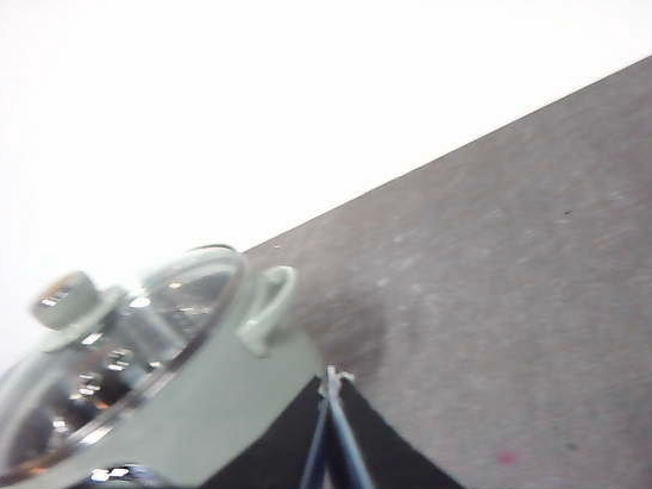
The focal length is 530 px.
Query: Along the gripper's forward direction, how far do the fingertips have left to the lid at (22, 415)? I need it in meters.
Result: About 0.249 meters.
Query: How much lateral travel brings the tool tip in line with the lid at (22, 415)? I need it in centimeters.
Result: Left by 24.9 centimeters.
